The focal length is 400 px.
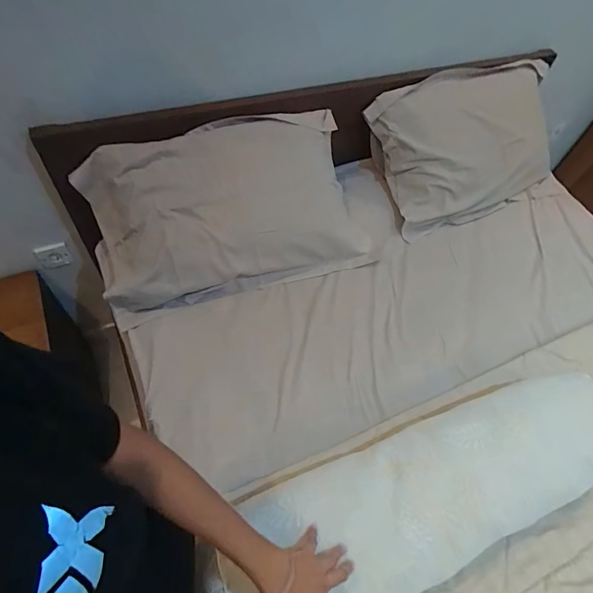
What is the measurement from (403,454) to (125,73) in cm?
81.0

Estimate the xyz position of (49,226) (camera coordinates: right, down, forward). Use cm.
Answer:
(-67.2, -19.0, 108.8)

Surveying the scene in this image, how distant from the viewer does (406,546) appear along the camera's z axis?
654mm

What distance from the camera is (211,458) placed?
2.825 ft

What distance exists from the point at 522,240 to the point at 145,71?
41.41 inches

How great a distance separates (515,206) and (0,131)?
1376 millimetres

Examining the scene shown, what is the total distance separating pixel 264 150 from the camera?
956mm

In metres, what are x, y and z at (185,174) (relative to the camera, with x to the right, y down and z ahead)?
(-0.256, -0.282, 0.924)

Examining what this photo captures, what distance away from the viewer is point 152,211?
0.942 m

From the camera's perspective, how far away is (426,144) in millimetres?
1131

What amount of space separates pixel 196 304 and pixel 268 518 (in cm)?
52.9

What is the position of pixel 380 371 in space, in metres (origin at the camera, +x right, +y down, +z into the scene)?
(0.207, 0.186, 0.991)

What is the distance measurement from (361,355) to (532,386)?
1.229 feet

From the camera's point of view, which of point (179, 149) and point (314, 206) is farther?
point (314, 206)

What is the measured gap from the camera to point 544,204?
1.338m

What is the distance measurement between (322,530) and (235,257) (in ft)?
2.026

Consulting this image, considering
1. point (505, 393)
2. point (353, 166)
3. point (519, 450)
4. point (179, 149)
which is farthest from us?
point (353, 166)

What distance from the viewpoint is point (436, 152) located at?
45.03 inches

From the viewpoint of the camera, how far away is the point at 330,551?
639 mm

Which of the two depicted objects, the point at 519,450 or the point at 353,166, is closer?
the point at 519,450

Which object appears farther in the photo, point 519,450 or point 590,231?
point 590,231

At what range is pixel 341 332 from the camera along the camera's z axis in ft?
3.374

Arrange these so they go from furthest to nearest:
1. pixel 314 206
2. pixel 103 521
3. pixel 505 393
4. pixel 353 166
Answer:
pixel 353 166 → pixel 314 206 → pixel 505 393 → pixel 103 521
